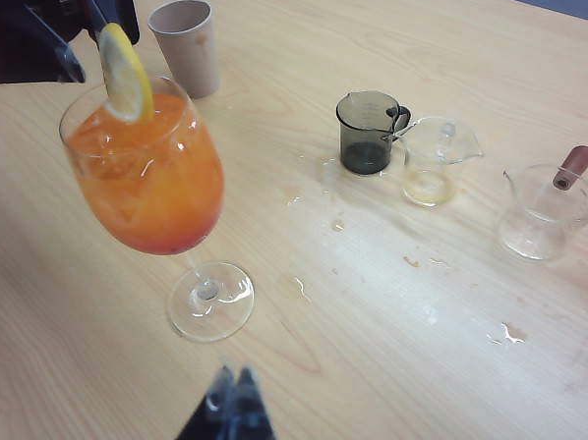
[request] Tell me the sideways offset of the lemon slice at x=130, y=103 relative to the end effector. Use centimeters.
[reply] left 7.2
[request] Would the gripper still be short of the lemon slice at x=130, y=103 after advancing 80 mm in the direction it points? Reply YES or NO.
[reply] YES
